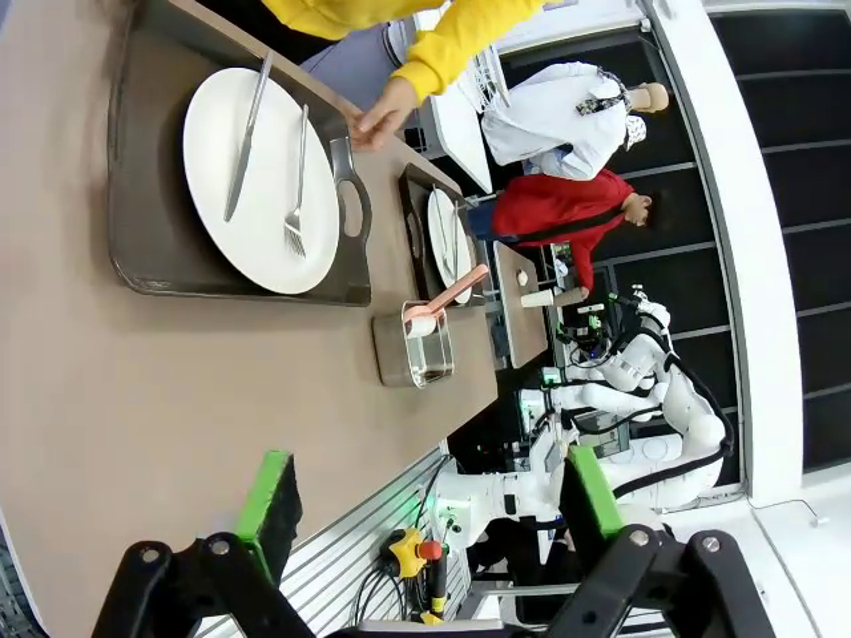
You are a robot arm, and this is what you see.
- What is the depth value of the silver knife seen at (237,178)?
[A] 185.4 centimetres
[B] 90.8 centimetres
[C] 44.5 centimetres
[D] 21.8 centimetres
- [C]
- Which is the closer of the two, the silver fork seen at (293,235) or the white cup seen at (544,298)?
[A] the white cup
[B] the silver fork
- [B]
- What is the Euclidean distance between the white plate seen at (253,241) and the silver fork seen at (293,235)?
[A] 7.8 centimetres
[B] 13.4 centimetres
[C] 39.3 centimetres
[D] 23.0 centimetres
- [A]
